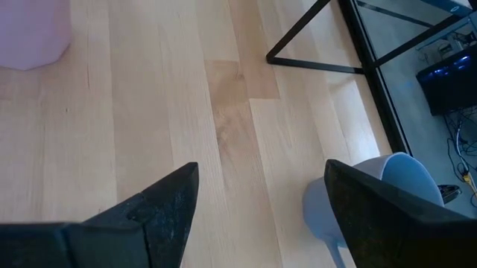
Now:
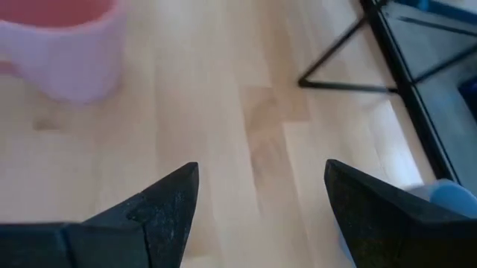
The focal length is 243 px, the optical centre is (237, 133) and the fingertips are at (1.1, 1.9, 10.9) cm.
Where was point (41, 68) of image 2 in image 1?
out of view
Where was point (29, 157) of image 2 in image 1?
out of view
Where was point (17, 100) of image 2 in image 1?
out of view
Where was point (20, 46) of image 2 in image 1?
out of view
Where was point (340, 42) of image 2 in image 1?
[310, 18]
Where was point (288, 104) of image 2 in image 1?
[256, 80]
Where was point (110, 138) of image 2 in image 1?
[59, 108]
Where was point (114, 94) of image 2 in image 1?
[62, 61]
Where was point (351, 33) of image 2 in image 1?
[321, 9]
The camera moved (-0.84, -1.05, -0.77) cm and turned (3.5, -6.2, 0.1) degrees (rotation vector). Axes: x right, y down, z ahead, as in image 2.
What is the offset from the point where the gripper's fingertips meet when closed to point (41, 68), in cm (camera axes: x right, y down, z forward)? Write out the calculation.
Match in image 1: out of view, so can't triangulate
Depth by eye ≈ 16.3 cm
Right of the camera ≈ -13.4 cm
Down from the camera ≈ -4.4 cm
Offset = (right, down, depth) − fingertips = (-13.4, -4.4, 16.3) − (1.1, 1.9, 10.9) = (-14.5, -6.3, 5.4) cm
Between the fingers? no
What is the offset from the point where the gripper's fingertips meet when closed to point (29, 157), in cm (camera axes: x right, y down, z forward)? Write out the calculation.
Match in image 1: out of view, so can't triangulate
Depth by eye ≈ 18.5 cm
Right of the camera ≈ -16.1 cm
Down from the camera ≈ 1.9 cm
Offset = (right, down, depth) − fingertips = (-16.1, 1.9, 18.5) − (1.1, 1.9, 10.9) = (-17.2, 0.0, 7.6) cm
Between the fingers? no
